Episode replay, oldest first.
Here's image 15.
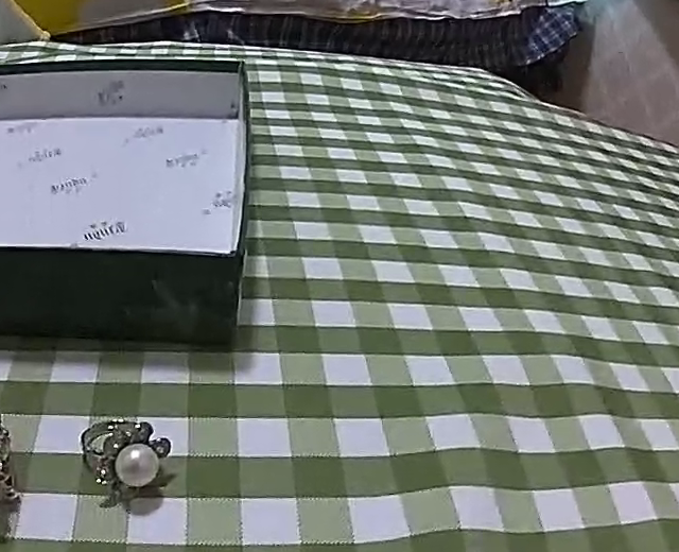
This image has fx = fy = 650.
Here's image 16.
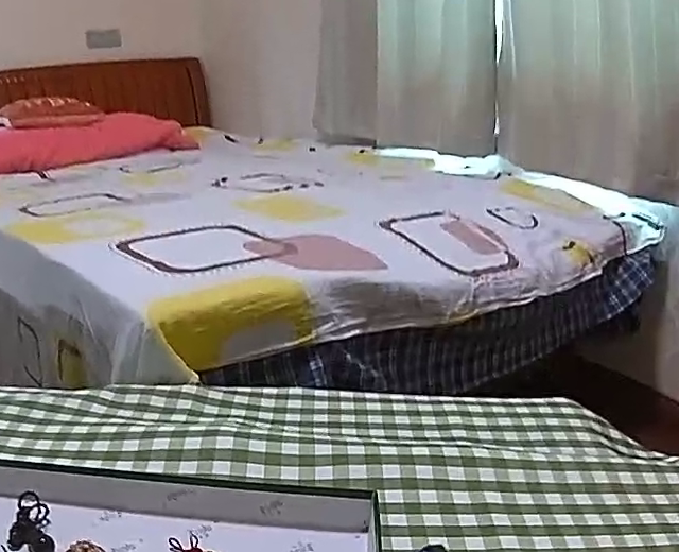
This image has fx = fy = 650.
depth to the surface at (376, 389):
945 mm
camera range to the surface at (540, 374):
1387 mm
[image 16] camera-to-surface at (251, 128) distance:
2902 mm
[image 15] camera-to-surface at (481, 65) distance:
1281 mm
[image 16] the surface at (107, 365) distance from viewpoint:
769 mm
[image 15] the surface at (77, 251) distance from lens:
181 mm
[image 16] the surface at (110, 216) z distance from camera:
1177 mm
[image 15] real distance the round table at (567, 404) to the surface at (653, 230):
195 mm
